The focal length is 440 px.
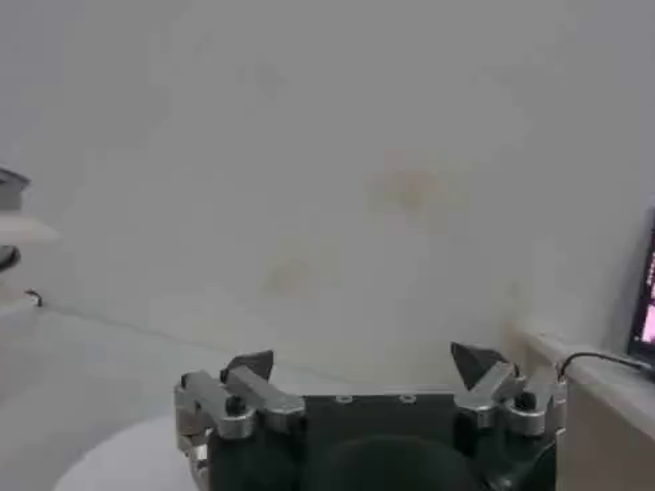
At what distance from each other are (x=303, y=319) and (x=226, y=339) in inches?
4.98

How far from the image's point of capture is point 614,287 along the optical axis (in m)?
0.663

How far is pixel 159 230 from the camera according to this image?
671 millimetres

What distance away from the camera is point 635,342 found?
61.3 centimetres

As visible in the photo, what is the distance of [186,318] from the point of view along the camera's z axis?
2.255 feet

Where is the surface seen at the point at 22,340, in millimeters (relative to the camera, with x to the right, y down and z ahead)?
(-396, 123, 572)

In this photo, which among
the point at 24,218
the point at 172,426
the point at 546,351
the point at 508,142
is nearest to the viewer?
the point at 24,218

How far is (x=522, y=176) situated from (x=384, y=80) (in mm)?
250

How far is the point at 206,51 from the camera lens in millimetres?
635

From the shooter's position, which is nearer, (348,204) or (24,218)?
(24,218)

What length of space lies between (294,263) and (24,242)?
384 millimetres

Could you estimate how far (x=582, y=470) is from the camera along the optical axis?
1.615 feet

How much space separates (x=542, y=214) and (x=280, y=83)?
1.437 feet

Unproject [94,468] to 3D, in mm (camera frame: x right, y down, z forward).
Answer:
(-183, 175, 343)

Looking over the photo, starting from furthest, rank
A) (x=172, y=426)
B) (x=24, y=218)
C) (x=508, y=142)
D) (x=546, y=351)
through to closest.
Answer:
(x=508, y=142) > (x=546, y=351) > (x=172, y=426) > (x=24, y=218)

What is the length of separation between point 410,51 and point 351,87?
0.323 feet

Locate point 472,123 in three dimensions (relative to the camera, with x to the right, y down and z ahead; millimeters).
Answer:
(215, -180, 636)

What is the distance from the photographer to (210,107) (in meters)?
0.645

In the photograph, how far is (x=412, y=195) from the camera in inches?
25.69

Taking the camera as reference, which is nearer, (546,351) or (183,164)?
(546,351)

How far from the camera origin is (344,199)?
657 mm

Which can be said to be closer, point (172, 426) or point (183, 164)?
point (172, 426)

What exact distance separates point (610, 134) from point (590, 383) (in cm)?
38.1
